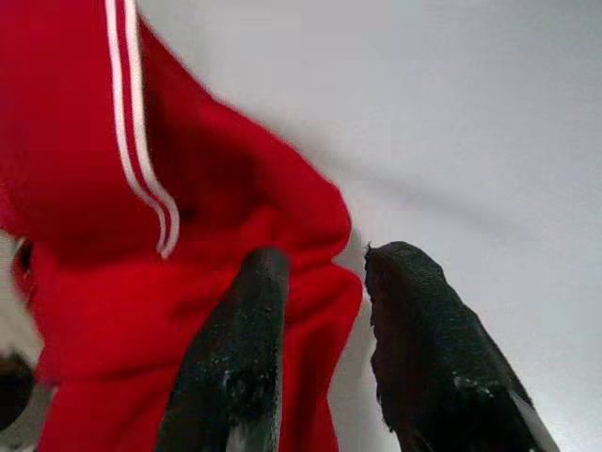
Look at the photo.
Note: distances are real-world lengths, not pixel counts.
The straight-line distance between the spot at (427, 257) and the spot at (374, 183) is 144 millimeters.
A string stretched from the spot at (150, 203) to the spot at (56, 91) would measure 43 millimeters.
From the spot at (80, 16) to the spot at (259, 331) it is 109 millimeters.
The range from the camera to the spot at (150, 203) is 130 millimeters.
Measured from the camera, the spot at (80, 16) is 112 millimeters away.
The spot at (427, 257) is at a depth of 87 millimeters.
